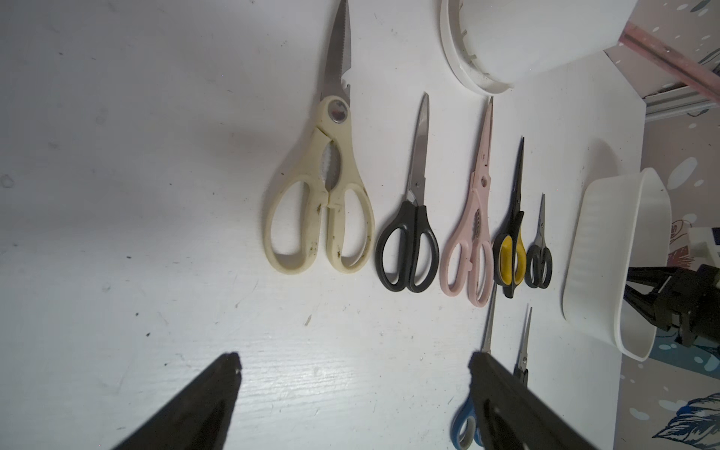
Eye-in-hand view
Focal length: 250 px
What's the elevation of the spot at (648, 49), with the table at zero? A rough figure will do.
It's 12 centimeters up.

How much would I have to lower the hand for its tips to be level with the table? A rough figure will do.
I'd estimate 10 centimeters.

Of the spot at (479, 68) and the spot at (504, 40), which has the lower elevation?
The spot at (479, 68) is lower.

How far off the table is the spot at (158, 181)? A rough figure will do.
It's 0 centimeters up.

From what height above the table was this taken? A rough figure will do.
It's 18 centimeters up.

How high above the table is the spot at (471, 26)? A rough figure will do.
Its height is 3 centimeters.

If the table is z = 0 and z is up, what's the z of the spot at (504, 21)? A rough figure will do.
Its height is 6 centimeters.

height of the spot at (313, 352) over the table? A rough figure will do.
Its height is 0 centimeters.

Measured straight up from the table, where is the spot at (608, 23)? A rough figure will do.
It's 11 centimeters up.

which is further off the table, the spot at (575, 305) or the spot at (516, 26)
The spot at (516, 26) is higher.

